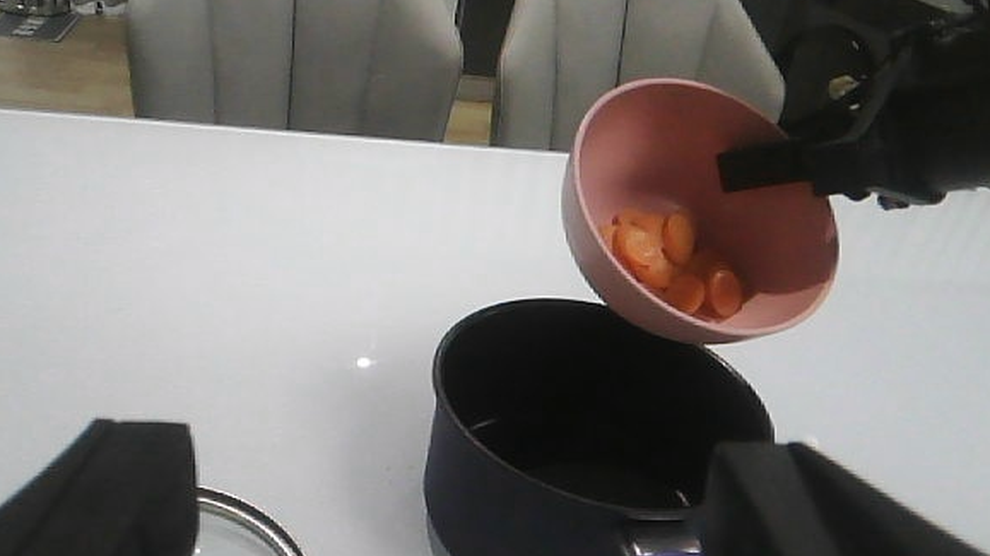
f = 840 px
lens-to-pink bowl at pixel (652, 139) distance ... 0.417 m.
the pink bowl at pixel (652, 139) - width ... 0.129 m.
